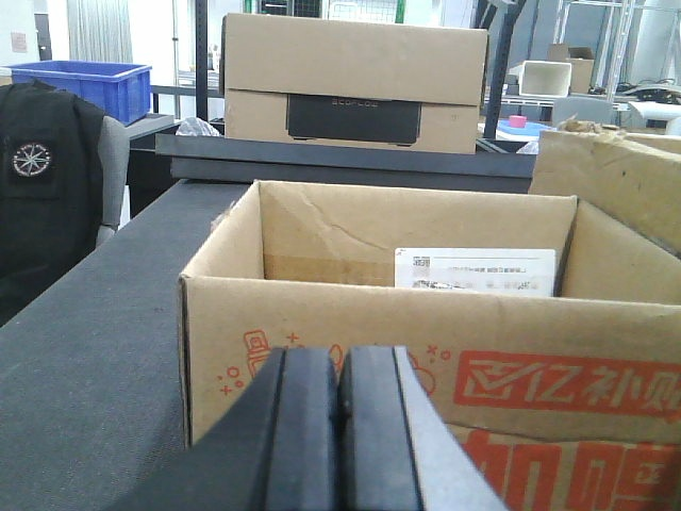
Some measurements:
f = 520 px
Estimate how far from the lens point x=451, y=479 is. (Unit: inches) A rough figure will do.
approximately 3 inches
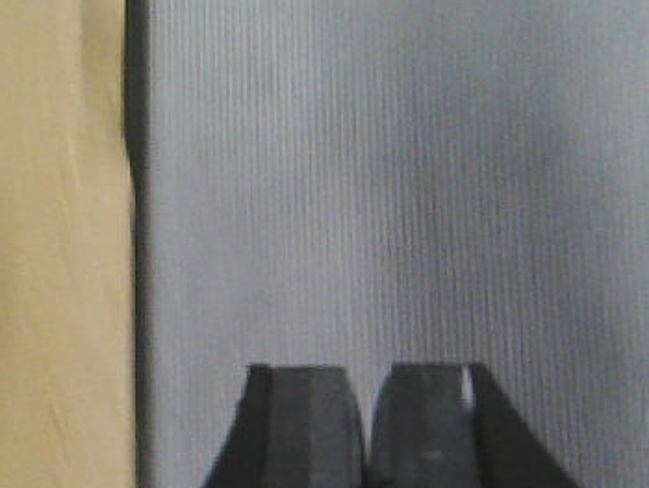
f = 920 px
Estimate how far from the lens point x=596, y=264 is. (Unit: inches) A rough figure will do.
approximately 11 inches
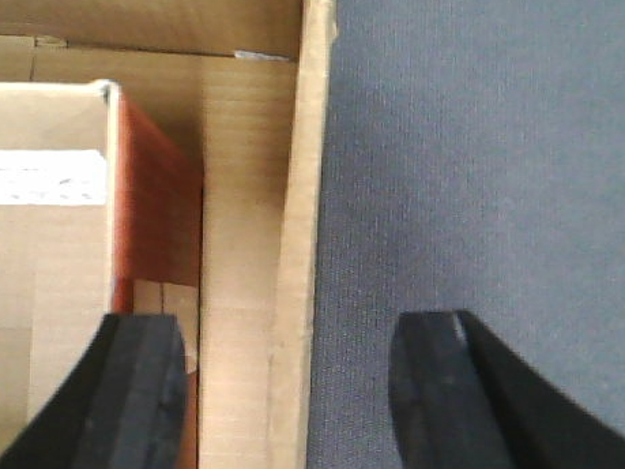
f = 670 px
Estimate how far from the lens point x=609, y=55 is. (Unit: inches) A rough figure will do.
approximately 13 inches
